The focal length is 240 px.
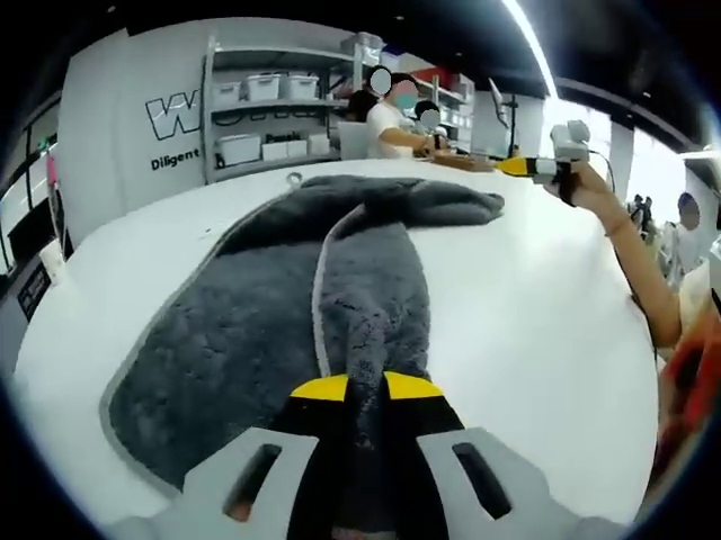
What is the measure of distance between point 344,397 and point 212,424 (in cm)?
7.3

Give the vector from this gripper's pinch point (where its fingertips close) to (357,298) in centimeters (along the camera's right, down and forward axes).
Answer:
(-0.3, -3.1, 3.7)

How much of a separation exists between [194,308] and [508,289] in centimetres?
28.0

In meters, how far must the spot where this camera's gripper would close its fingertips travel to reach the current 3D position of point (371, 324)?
0.024

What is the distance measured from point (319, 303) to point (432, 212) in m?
0.249

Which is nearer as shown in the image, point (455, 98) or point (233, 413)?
point (233, 413)

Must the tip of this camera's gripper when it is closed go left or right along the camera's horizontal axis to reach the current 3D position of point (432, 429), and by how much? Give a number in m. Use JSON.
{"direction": "right", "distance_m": 0.025}

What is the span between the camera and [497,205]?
413 mm

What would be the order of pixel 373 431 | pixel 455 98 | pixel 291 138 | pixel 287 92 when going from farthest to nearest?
pixel 455 98, pixel 291 138, pixel 287 92, pixel 373 431

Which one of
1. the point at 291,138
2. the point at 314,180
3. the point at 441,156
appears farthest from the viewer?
the point at 291,138

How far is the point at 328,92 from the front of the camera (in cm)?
235.7

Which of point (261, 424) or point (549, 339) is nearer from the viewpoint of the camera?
point (261, 424)

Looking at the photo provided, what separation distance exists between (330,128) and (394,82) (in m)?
1.579

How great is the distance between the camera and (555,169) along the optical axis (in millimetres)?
252

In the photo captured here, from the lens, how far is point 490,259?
10.08 inches

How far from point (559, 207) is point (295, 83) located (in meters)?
2.162

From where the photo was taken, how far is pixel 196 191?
25.35 inches

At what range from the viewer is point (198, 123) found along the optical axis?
1.585 meters

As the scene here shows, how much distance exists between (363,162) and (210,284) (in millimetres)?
1040

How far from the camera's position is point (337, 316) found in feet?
0.486

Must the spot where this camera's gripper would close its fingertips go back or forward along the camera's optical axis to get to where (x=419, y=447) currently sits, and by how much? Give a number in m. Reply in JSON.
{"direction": "back", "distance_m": 0.066}

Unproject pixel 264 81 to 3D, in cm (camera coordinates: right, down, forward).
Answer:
(-83.5, -155.2, 137.5)

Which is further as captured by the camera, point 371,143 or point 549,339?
point 371,143

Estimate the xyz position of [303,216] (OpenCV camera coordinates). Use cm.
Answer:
(-7.1, -6.1, 26.4)

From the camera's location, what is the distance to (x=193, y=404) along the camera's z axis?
8.9cm

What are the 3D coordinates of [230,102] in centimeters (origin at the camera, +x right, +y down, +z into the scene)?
(-115.5, -142.7, 142.1)

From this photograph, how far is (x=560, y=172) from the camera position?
0.855 ft
